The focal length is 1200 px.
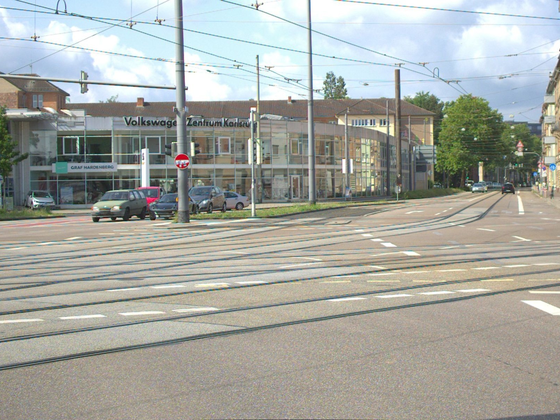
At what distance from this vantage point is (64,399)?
8733 millimetres

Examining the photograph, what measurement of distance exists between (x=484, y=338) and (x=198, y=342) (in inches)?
114

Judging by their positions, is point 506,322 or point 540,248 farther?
point 540,248

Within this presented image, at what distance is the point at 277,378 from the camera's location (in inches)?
382

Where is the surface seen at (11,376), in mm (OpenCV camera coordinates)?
(-2176, 1340, 9737)

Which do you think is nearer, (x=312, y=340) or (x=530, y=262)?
(x=312, y=340)

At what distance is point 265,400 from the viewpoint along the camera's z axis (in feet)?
28.8

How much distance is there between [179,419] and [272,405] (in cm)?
81

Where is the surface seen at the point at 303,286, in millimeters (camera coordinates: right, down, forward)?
(354, 1147, 18217)

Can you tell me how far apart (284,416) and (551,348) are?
4.29 m

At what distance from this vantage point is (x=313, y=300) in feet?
52.4

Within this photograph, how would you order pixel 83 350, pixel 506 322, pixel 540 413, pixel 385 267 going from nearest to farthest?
pixel 540 413 → pixel 83 350 → pixel 506 322 → pixel 385 267

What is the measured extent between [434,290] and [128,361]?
757 cm

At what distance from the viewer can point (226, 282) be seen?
1896cm

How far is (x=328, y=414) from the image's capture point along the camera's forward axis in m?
8.34

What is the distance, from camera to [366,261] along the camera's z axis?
24.0m

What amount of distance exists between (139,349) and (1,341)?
5.18 feet

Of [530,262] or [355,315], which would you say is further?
[530,262]

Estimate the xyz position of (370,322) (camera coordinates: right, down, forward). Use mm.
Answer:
(1008, 1244, 13343)

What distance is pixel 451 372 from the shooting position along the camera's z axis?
1007cm

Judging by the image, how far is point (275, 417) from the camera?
814 centimetres

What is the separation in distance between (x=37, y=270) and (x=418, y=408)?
15.1m

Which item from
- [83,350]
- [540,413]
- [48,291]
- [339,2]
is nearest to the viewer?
[540,413]
